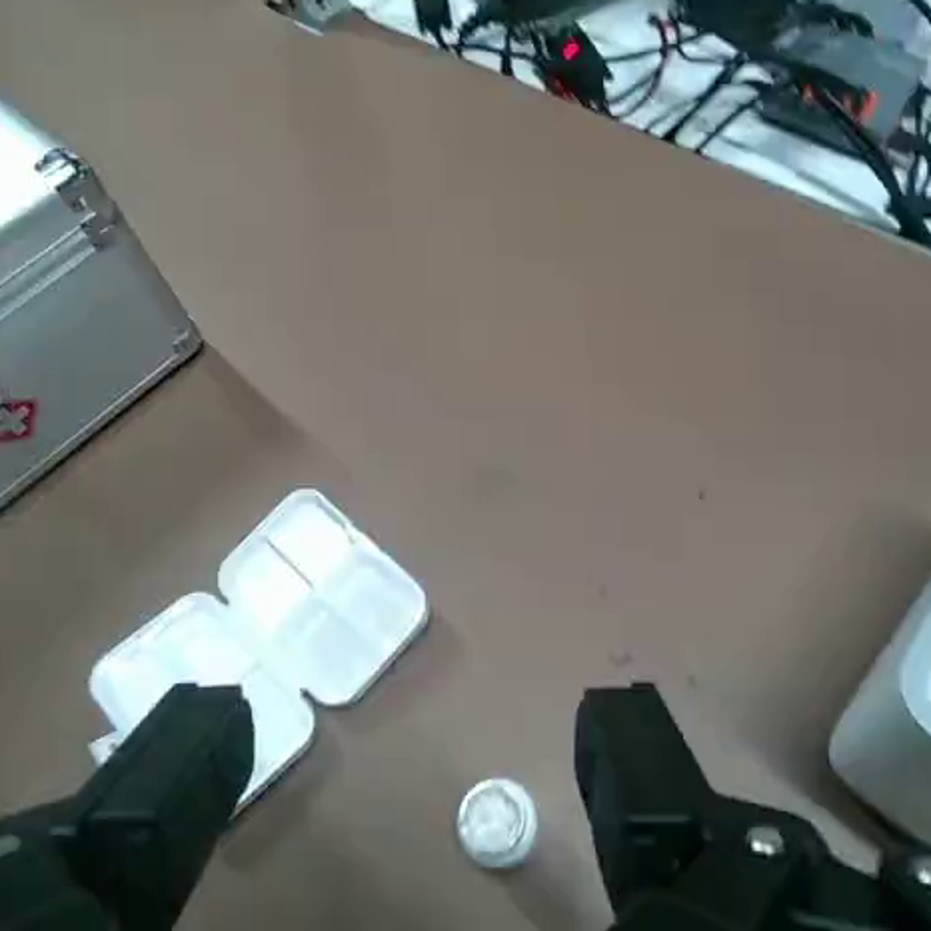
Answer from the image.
in the frame, does the medicine box near column 264, row 642 sit left or right of the bottle?
left
Is the bottle narrow enough to be grasped by fingers that can open only to 0.02 m?
no
